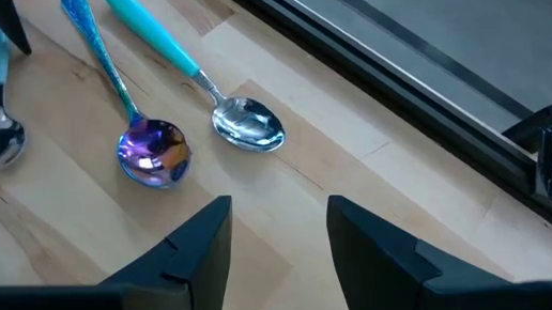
Along the viewing direction, how far away is the surface at x=147, y=119?
A: 0.142 m
B: 0.235 m
C: 0.052 m
D: 0.086 m
B
Along the viewing direction, how far away is the surface at x=434, y=62?
A: 1.030 m
B: 2.021 m
C: 1.443 m
D: 0.735 m
C
Along the viewing direction, how far away is the surface at x=134, y=74?
A: 0.152 m
B: 0.255 m
C: 0.711 m
D: 0.426 m
B
Along the viewing direction, how far away is the surface at x=458, y=115?
A: 0.535 m
B: 1.124 m
C: 2.363 m
D: 0.254 m
D
Along the viewing direction, how far away is the surface at x=185, y=70?
A: 0.120 m
B: 0.175 m
C: 0.254 m
C
